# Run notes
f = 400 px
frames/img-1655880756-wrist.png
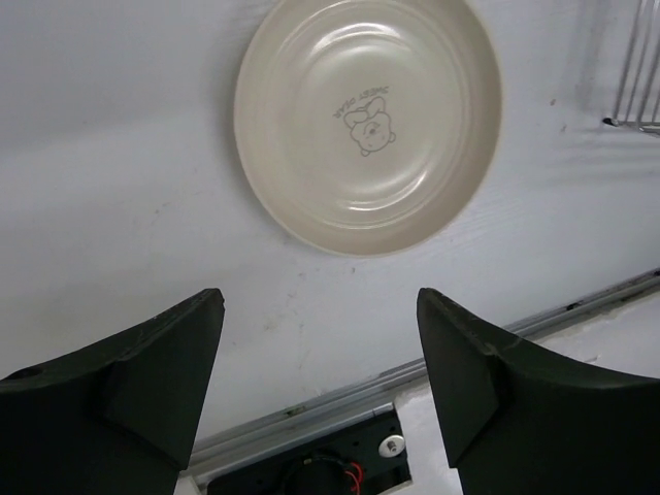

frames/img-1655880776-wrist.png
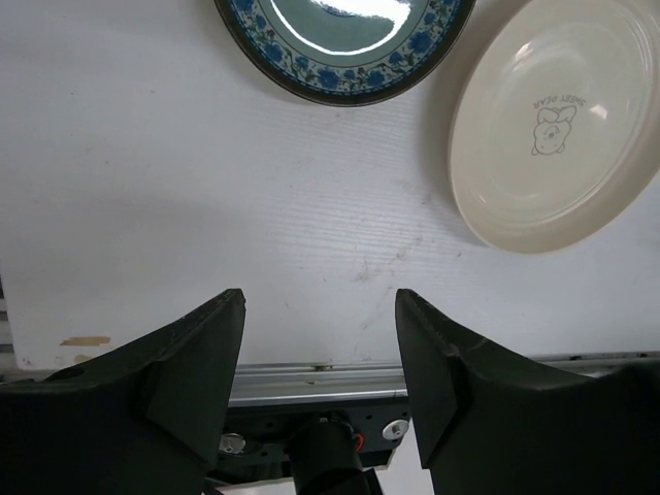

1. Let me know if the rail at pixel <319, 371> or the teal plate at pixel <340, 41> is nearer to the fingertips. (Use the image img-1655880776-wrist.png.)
teal plate
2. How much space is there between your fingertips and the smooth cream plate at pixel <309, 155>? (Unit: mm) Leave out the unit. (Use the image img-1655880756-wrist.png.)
169
